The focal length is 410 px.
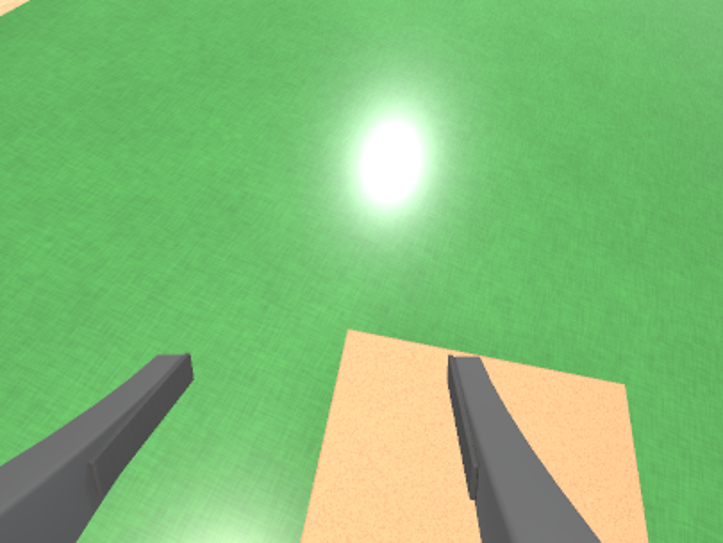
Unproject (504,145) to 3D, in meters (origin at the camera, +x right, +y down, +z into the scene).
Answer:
(0.138, -0.121, 0.367)

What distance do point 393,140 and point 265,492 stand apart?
27.8 cm

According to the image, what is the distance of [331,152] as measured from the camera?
34.6 cm

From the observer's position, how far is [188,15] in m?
0.414

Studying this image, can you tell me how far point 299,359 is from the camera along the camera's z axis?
0.871ft

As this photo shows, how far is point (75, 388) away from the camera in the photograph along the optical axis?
251mm

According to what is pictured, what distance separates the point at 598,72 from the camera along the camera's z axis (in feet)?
1.429

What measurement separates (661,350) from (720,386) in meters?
0.044

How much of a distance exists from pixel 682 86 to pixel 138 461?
24.67 inches

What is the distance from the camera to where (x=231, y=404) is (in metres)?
0.252

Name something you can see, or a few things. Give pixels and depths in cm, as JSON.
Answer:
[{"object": "box", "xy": [418, 517], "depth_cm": 20.2}]

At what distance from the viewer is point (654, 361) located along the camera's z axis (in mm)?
281

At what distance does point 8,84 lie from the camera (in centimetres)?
35.0

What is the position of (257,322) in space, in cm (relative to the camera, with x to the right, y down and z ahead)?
(-6.4, 3.0, 27.5)
